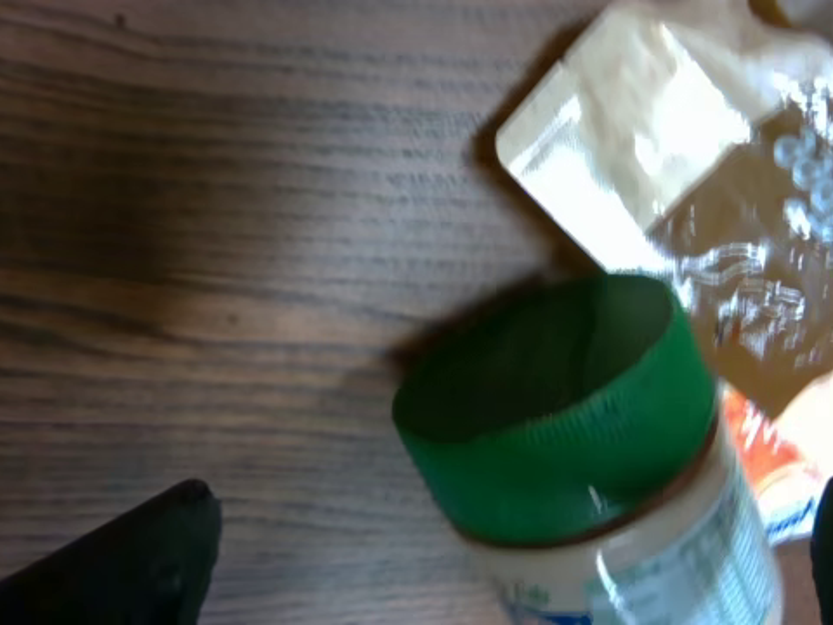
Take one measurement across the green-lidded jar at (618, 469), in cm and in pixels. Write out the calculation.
Real span ≈ 5.4 cm
Endpoints: (453, 522), (722, 436)
Apparent span = √((722 − 453)² + (522 − 436)²) = 282 px
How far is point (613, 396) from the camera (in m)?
0.095
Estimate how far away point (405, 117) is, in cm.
13.7
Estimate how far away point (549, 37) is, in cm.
14.6
